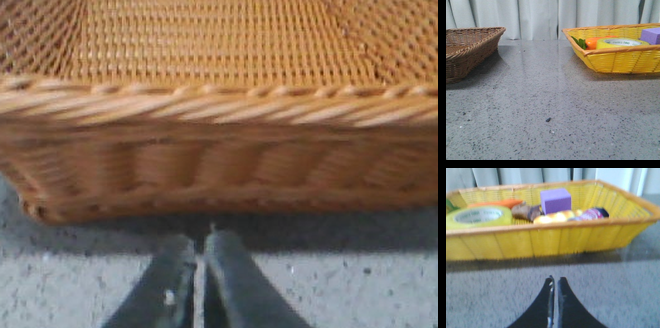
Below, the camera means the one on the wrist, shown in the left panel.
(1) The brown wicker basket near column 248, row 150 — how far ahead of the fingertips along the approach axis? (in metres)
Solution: Around 0.091 meters.
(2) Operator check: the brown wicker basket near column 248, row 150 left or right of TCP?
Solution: Right.
